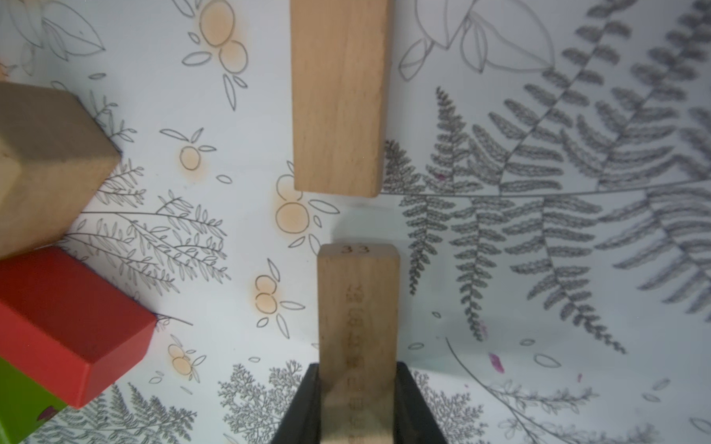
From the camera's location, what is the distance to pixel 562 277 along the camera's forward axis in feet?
0.277

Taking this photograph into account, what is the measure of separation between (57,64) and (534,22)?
0.530 ft

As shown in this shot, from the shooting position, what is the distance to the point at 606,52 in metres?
0.069

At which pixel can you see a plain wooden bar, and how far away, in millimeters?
[358,315], 80 millimeters

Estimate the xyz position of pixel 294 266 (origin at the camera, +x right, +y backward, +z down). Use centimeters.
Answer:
(-2.3, -10.2, 1.6)

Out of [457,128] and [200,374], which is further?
[200,374]

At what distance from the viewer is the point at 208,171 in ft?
0.324

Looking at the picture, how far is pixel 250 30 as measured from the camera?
0.274ft

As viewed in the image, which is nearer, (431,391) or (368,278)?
(368,278)

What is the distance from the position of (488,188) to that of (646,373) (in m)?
0.079

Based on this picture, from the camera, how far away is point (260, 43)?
8.4 centimetres

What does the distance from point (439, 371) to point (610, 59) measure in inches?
4.08

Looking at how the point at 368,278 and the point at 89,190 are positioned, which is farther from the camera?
the point at 89,190

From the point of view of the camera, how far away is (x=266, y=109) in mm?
89

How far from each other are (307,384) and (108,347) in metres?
0.085

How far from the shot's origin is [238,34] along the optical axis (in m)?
0.085

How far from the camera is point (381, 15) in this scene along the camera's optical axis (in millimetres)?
63

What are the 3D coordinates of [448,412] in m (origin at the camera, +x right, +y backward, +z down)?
(0.037, -0.105, 0.071)
